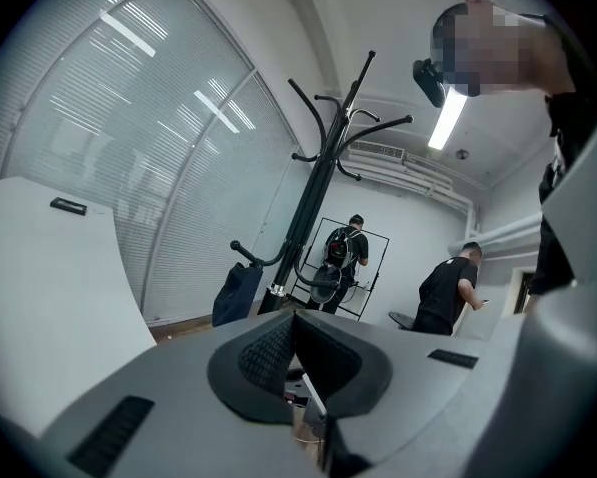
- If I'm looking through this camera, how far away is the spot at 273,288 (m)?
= 0.35
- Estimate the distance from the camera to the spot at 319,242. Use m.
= 2.58
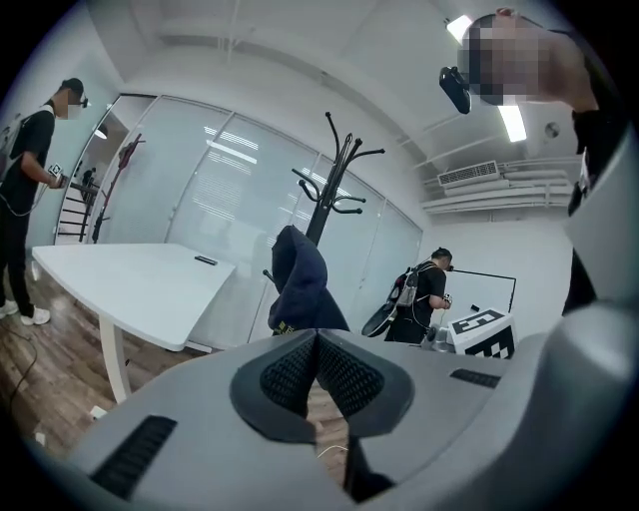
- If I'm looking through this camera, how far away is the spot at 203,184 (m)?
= 1.07
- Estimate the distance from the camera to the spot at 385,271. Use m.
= 1.95
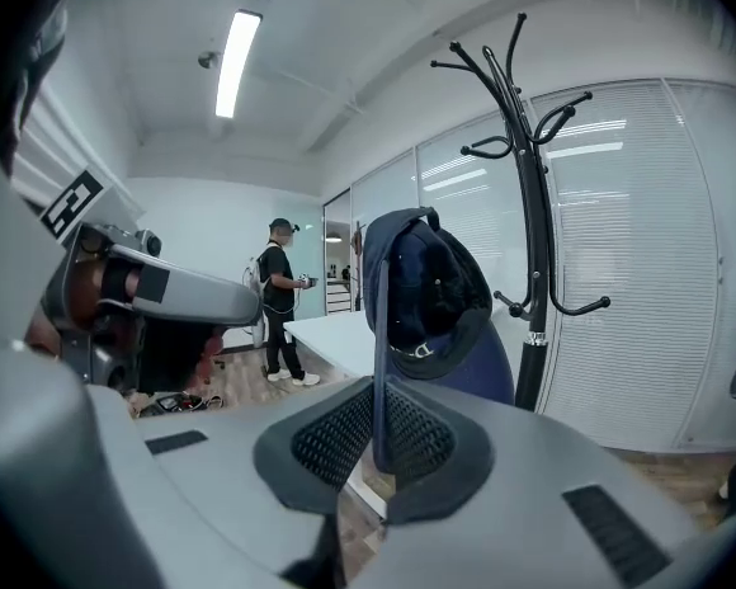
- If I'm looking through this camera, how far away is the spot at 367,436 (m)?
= 0.09
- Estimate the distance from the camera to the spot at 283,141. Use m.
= 2.38
